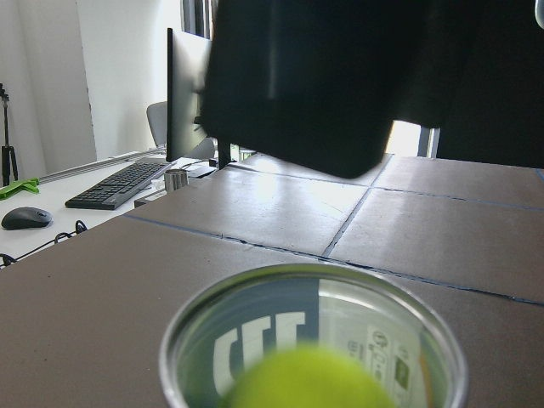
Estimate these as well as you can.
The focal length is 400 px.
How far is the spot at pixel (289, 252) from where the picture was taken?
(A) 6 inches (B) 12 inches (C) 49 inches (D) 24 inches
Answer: (D) 24 inches
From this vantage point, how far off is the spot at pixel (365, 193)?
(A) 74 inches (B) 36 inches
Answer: (B) 36 inches
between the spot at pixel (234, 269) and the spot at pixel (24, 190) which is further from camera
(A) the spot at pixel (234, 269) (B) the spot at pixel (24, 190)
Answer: (B) the spot at pixel (24, 190)
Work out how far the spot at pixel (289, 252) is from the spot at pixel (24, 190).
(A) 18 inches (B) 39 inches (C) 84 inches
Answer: (B) 39 inches
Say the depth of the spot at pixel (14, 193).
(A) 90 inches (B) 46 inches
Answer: (B) 46 inches
